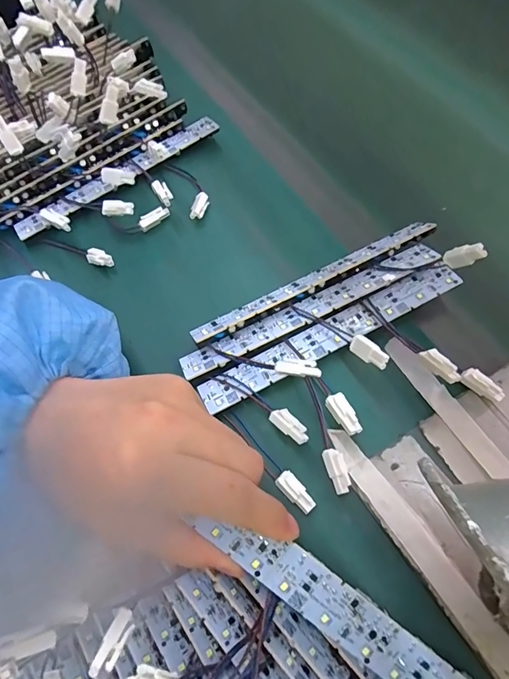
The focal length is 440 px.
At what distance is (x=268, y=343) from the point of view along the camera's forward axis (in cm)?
29.5

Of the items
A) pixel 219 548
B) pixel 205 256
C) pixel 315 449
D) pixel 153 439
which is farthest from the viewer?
pixel 205 256

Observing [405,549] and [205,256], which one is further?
[205,256]

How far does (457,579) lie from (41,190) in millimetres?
407

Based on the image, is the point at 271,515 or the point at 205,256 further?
the point at 205,256

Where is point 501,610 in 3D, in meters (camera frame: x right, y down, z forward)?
(0.123, 0.135, 0.221)

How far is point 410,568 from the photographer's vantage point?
0.793ft

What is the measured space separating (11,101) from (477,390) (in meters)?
0.460

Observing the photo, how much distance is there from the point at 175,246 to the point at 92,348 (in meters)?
0.137

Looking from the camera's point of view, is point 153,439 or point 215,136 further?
point 215,136

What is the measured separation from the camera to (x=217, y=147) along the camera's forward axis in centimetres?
39.6

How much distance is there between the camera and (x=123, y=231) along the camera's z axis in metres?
0.357

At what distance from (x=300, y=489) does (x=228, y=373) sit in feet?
0.281

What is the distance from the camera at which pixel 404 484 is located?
0.852 feet

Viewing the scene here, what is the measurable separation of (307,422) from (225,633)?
122 millimetres

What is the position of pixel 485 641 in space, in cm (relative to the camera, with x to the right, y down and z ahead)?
(11.7, 15.2, 22.3)

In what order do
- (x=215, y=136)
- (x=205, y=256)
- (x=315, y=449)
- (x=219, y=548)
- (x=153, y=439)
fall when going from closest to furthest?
1. (x=153, y=439)
2. (x=219, y=548)
3. (x=315, y=449)
4. (x=205, y=256)
5. (x=215, y=136)

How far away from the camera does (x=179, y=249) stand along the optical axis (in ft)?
1.176

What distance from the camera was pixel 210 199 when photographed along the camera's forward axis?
369 mm

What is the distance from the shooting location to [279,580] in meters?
0.206

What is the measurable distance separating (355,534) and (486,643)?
0.078 meters

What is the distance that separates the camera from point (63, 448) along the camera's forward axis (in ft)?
0.659

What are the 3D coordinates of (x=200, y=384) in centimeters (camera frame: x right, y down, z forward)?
(-3.6, 3.0, 29.2)
